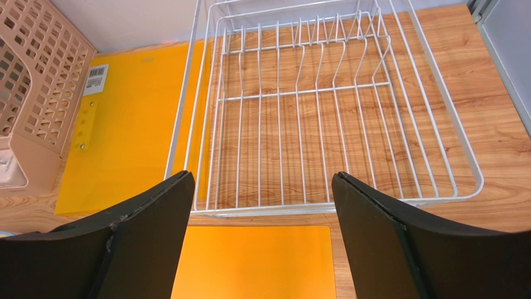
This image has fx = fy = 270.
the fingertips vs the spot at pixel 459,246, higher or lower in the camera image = Higher.
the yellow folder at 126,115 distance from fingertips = 0.408 metres.
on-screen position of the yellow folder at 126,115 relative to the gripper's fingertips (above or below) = Above.
